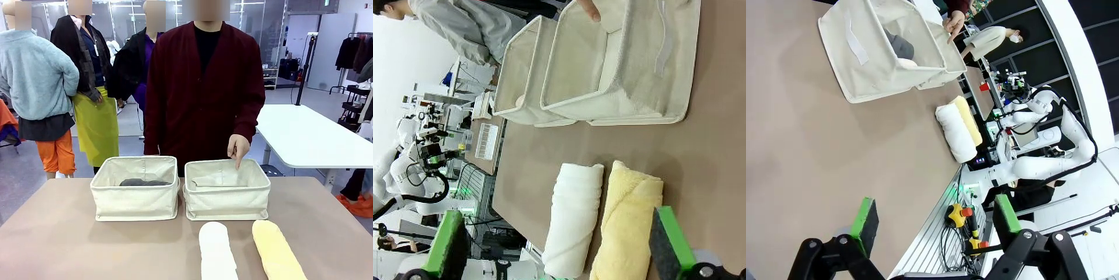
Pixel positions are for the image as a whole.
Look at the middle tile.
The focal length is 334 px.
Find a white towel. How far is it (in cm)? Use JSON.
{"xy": [573, 216], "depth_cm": 56.7}
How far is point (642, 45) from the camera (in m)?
0.426
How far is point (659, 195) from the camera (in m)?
0.439
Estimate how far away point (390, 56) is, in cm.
463.9
